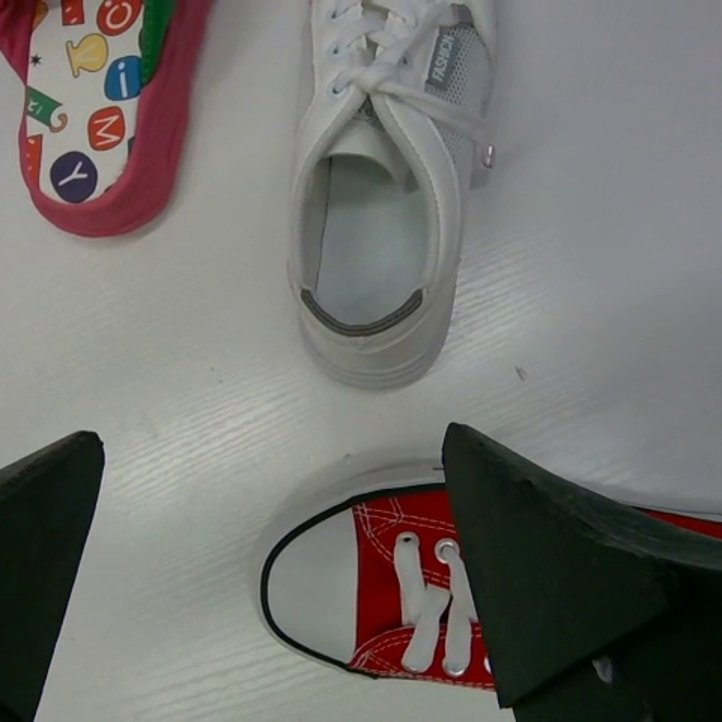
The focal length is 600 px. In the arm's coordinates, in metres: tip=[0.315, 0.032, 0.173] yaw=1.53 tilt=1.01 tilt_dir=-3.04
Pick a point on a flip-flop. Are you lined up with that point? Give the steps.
Flip-flop: pixel (103, 66)
Where the gripper would land if it went straight down: (351, 437)
Offset right in the picture ≈ -0.110 m
Offset up in the picture ≈ 0.183 m
Picture right, in the arm's axes = (cos(yaw), sin(yaw)) = (cos(1.53), sin(1.53)) = (0.041, 0.999)
Picture up, in the arm's axes = (-sin(yaw), cos(yaw)) = (-0.999, 0.041)
Move = offset right × picture right + offset up × picture up = -0.110 × (0.041, 0.999) + 0.183 × (-0.999, 0.041) = (-0.187, -0.102) m
Goal = tip + move = (0.315, 0.032) + (-0.187, -0.102) = (0.128, -0.070) m
Distance to move = √((-0.187)² + (-0.102)²) = 0.213 m
Lined up (within 0.02 m)? 0.213 ≥ 0.02, so no
